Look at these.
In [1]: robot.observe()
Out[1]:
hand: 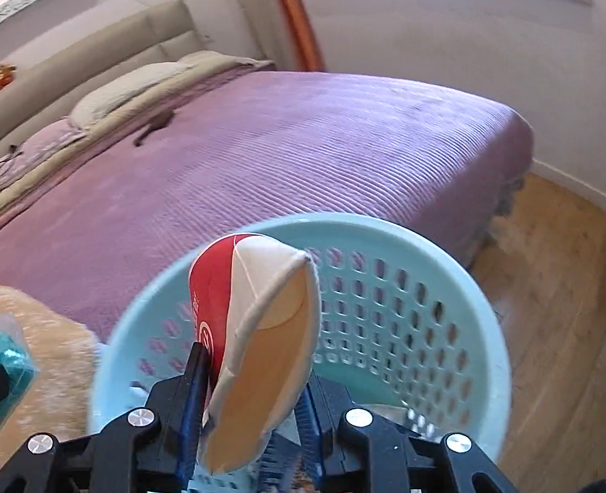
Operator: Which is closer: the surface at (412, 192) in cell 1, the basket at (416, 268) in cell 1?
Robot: the basket at (416, 268) in cell 1
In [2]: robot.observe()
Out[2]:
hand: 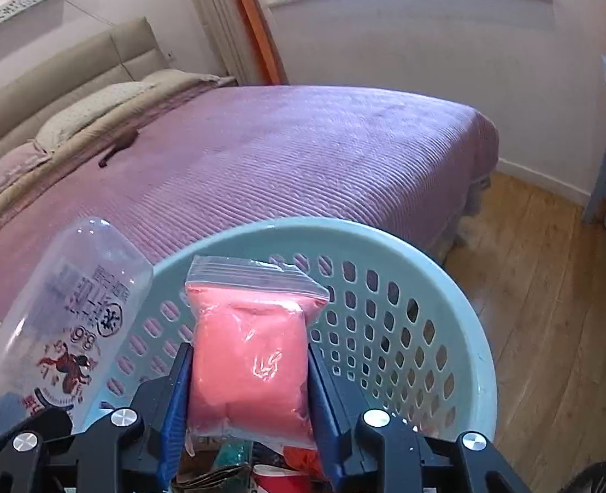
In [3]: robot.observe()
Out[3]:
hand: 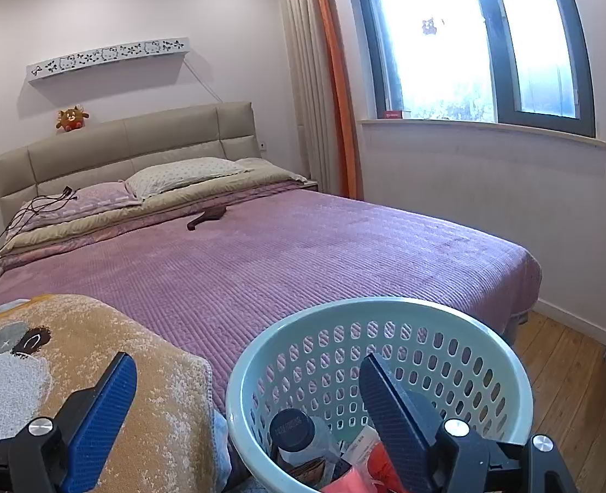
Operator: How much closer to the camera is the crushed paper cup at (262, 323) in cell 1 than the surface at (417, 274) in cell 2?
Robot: 12.4 cm
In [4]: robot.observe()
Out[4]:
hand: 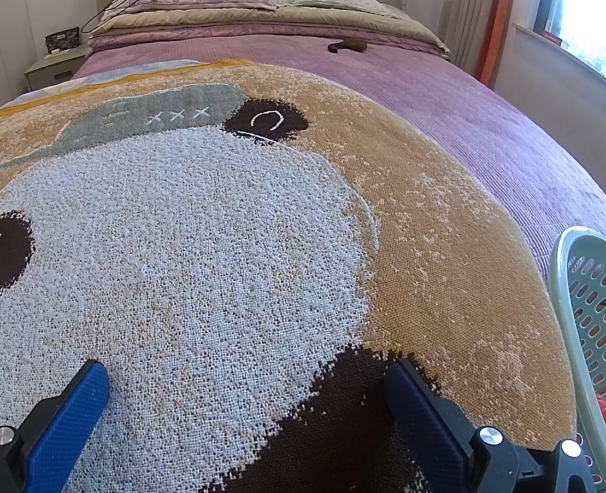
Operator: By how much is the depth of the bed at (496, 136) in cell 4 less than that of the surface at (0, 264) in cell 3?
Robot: 29.1 cm
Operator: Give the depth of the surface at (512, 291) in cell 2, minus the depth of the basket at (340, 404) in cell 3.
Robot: 54.1 cm
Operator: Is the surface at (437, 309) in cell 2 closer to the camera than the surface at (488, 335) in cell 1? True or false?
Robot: false
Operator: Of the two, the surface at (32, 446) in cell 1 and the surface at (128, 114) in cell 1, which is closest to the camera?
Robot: the surface at (32, 446) in cell 1
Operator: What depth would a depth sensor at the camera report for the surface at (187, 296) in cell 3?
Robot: 77.6 cm
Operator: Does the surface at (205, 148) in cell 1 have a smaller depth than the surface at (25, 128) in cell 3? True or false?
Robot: true
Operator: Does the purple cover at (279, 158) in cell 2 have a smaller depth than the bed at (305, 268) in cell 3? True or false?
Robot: true
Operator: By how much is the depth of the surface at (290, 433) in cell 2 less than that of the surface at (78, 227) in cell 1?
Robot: 66.8 cm
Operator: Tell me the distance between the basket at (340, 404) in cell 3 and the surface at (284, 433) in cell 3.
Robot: 13.2 cm
